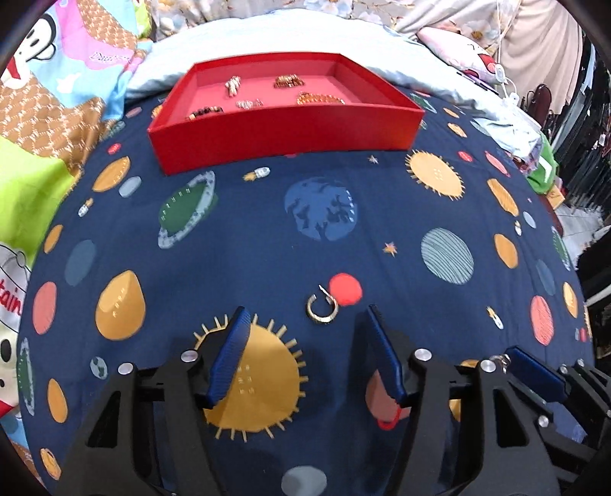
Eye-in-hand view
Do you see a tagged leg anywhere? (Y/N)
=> N.
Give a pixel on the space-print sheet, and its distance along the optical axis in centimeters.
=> 382,213, 17 cm
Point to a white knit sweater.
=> Not in frame.
